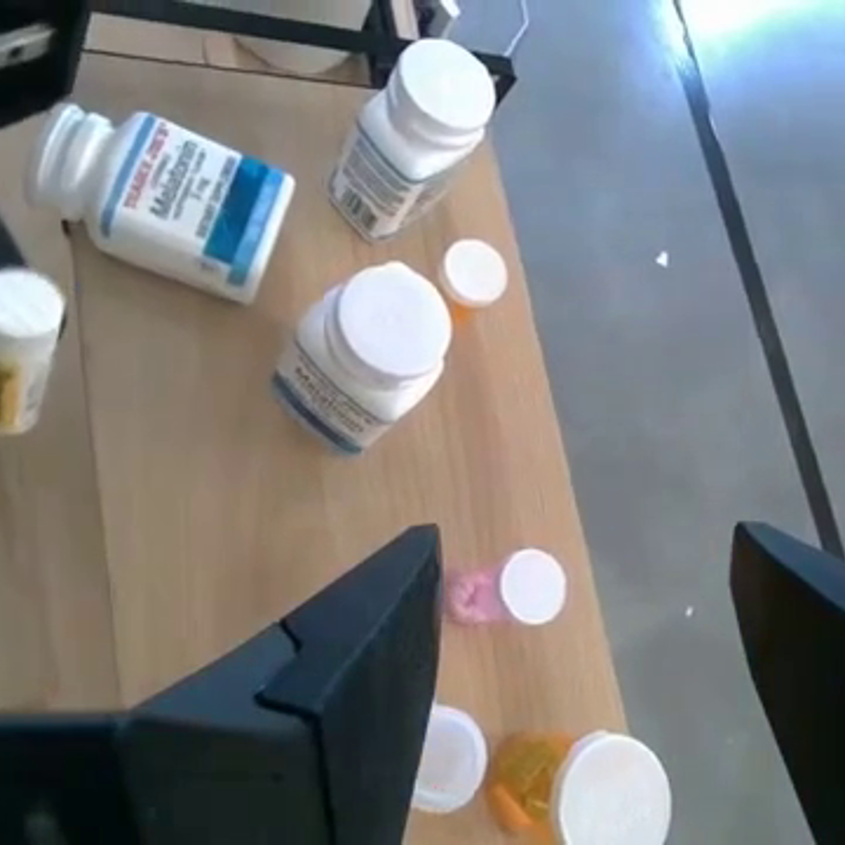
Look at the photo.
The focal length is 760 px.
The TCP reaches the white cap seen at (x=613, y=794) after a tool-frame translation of 19 mm right, 153 mm down and 101 mm forward.
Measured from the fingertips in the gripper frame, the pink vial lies 15 mm left, 93 mm down and 134 mm forward.
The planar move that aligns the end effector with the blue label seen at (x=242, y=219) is 115 mm left and 29 mm up.
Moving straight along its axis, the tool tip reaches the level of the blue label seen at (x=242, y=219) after 188 mm.
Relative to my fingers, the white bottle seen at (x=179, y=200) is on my left.
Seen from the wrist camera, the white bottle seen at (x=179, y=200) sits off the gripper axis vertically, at 36 mm up.
